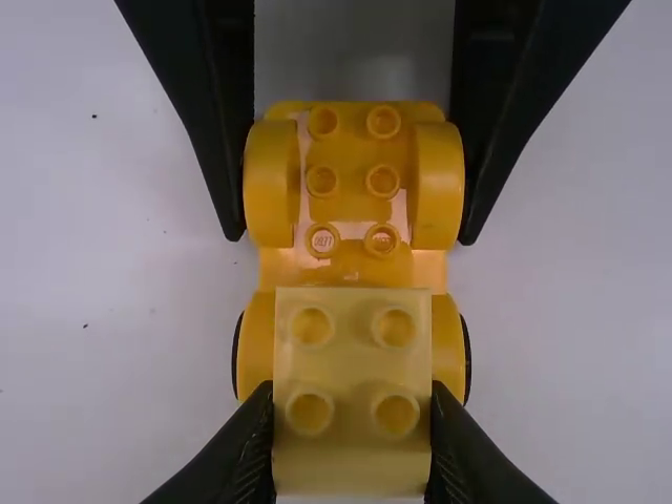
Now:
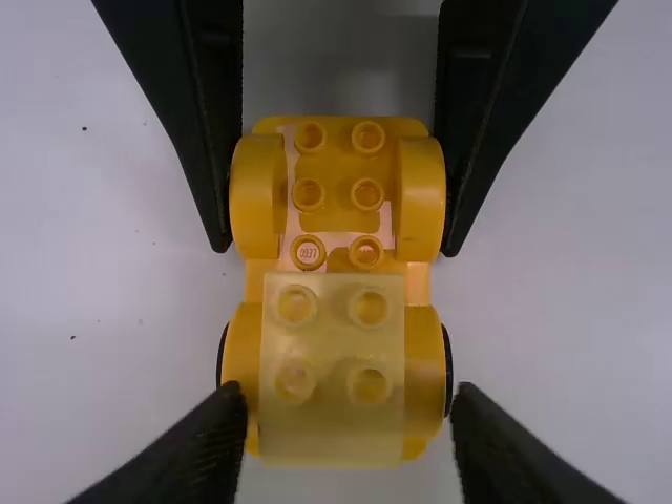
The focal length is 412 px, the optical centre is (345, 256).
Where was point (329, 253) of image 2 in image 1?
[344, 241]
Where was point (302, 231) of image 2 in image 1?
[317, 219]
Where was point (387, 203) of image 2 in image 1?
[403, 190]
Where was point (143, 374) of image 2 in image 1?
[153, 365]
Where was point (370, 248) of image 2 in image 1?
[386, 235]
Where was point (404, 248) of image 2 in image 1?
[421, 235]
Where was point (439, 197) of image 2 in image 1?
[457, 184]
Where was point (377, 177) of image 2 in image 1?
[393, 163]
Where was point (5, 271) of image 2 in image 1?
[13, 261]
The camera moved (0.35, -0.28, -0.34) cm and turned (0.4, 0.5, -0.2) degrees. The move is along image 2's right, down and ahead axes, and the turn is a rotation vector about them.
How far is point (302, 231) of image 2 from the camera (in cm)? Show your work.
Match in image 1: (317, 219)
Lens distortion: small
Without the rotation = (317, 219) rotated by (-0.4, -0.5, 0.2) degrees = (314, 222)
Disparity in x = 314 - 302 = 12 px
Pixels from centre = 314 - 345 = -31 px
Depth = (focal length * move right - pixels from centre * move ahead) / disparity = (412 * 0.35 - (-31) * (-0.34)) / 12 = (144.2 - 10.54) / 12 = 133.66 / 12 = 11.1 cm
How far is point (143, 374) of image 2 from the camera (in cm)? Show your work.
Match in image 1: (153, 365)
Lens distortion: small
Without the rotation = (153, 365) rotated by (-0.4, -0.5, 0.2) degrees = (148, 368)
Disparity in y = 368 - 374 = -6 px, too small to triangulate
Depth ≈ 13.3 cm
